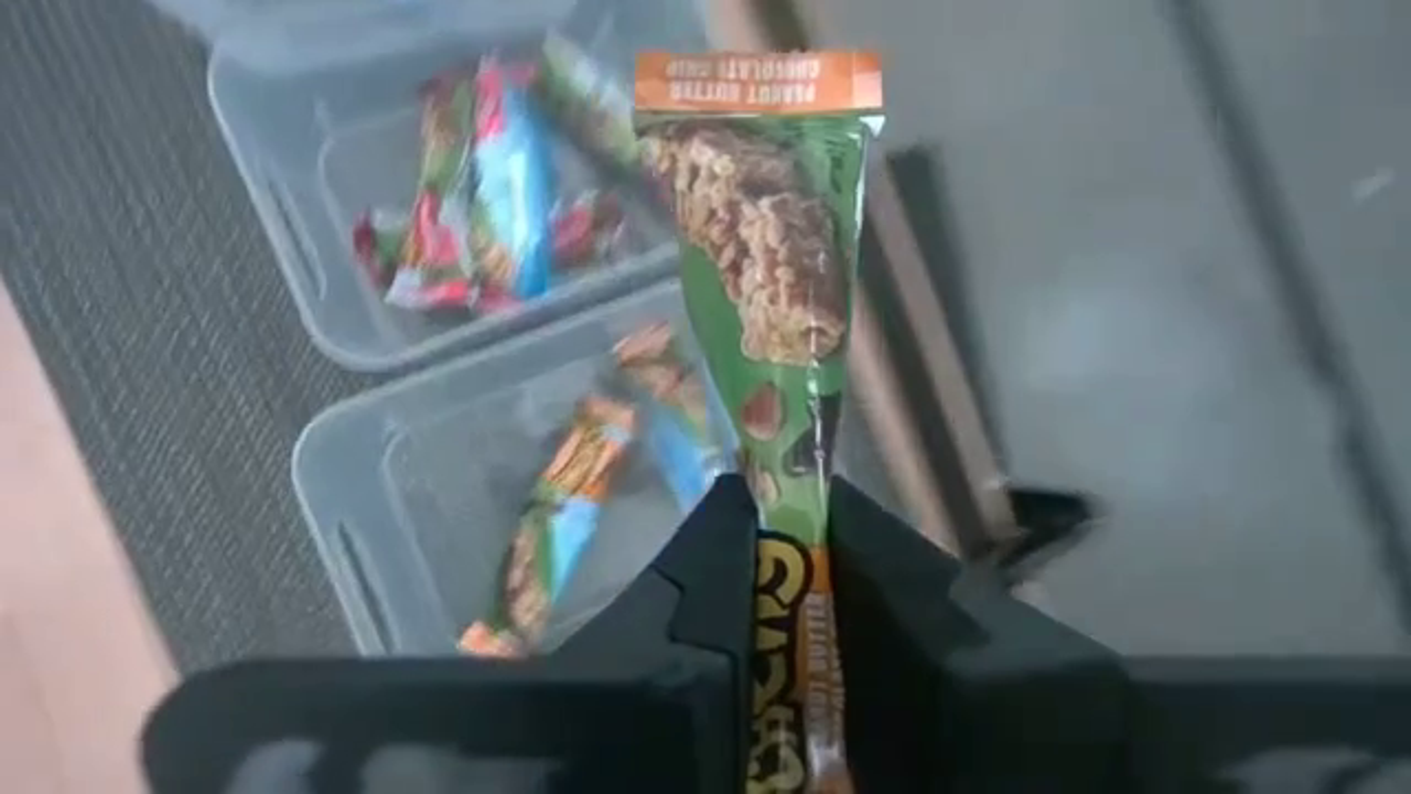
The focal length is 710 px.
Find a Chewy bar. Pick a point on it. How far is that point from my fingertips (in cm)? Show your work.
Where the fingertips would meet: pixel (773, 513), depth: about 10.9 cm
Chewy bar: pixel (556, 530), depth: about 33.7 cm
Ahead = object depth - fingertip depth = 33.7 - 10.9 = 22.8 cm
Right of the fingertips: about -8.1 cm
Down from the fingertips: about 4.7 cm
Total distance = sqrt(ahead^2 + right^2 + down^2) = sqrt(22.8^2 + (-8.1)^2 + 4.7^2) = 24.6 cm
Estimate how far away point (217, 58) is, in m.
0.333
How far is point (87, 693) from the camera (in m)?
0.313
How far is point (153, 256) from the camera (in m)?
0.329
